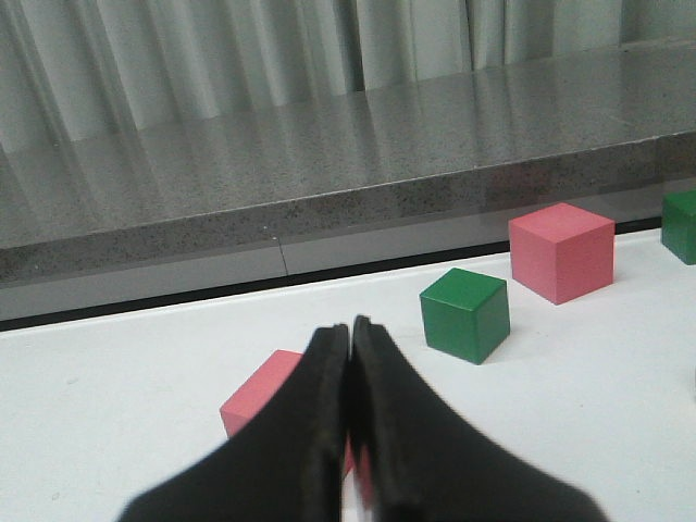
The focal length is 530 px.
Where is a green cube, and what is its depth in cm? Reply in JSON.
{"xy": [464, 310], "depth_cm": 38.8}
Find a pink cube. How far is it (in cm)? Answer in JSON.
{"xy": [561, 244], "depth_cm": 43.3}
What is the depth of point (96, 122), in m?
1.164
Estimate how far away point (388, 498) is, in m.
0.063
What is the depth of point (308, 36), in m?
1.127
